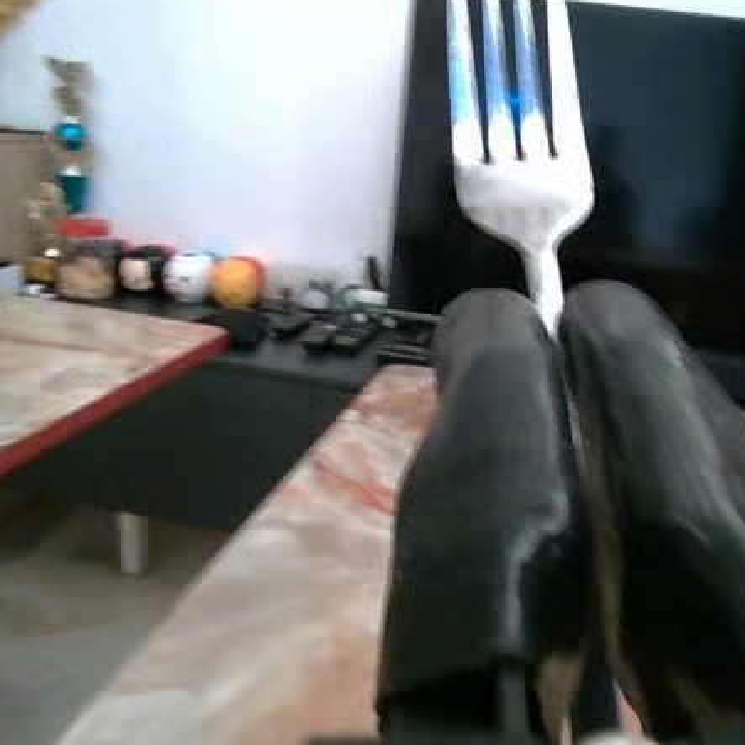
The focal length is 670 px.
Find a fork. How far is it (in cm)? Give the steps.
Position in the image: (528, 197)
Endpoints: (455, 166), (587, 155)
Size in the image = √((587 − 455)² + (166 − 155)²) = 132 px
Real size ≈ 2.4 cm
Depth = focal length × real size ÷ size in the image = 670 × 2.4 ÷ 132 = 12.2 cm
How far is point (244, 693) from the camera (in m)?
0.30
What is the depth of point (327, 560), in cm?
40.5
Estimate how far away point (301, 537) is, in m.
0.43
